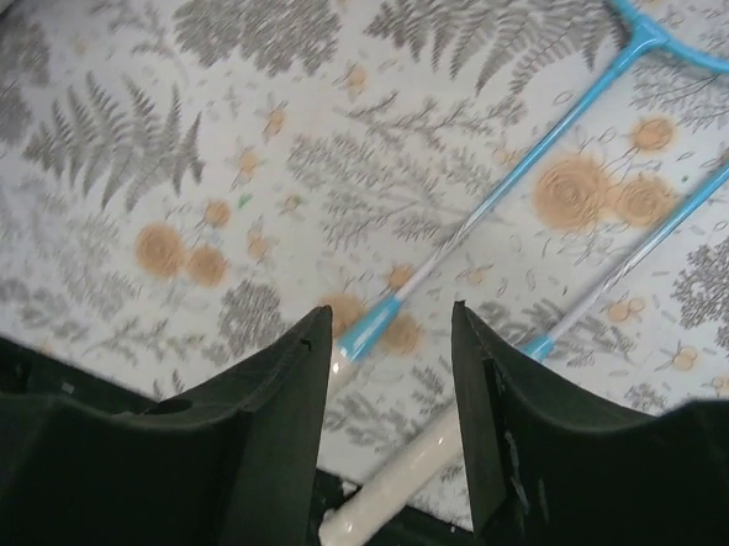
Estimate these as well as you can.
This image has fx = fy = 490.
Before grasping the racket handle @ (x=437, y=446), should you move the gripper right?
yes
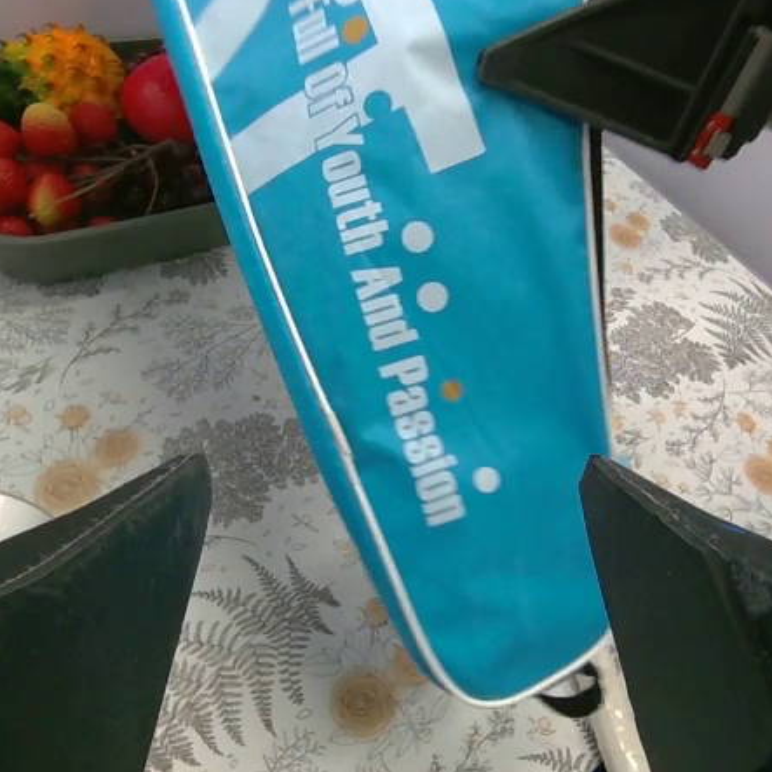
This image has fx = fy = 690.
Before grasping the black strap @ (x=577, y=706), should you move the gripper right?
yes
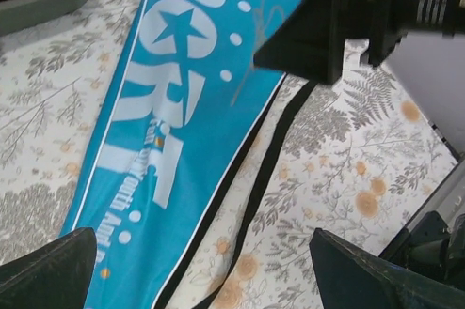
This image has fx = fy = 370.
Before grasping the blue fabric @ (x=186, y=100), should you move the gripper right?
no
